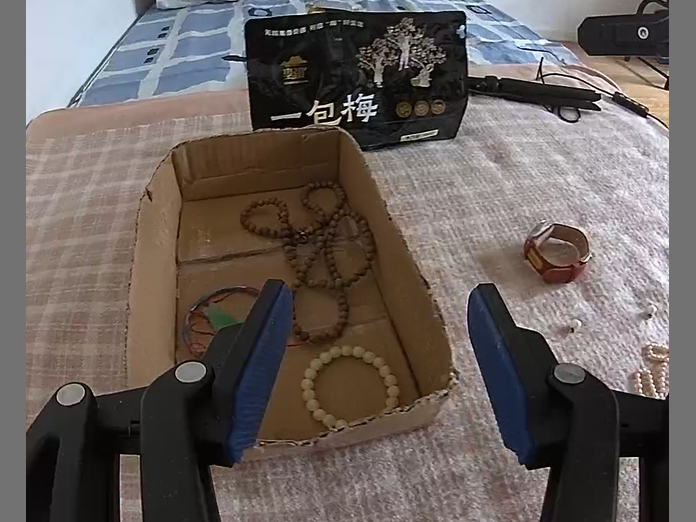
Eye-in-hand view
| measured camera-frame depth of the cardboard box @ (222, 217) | 36.4 cm |
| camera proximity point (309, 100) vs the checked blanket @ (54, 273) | The checked blanket @ (54, 273) |
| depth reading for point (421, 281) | 24.8 cm |
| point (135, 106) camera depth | 50.5 cm |
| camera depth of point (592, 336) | 28.7 cm |
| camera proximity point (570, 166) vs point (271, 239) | Point (271, 239) |
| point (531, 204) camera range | 38.7 cm |
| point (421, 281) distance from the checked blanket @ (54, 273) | 31.4 cm |
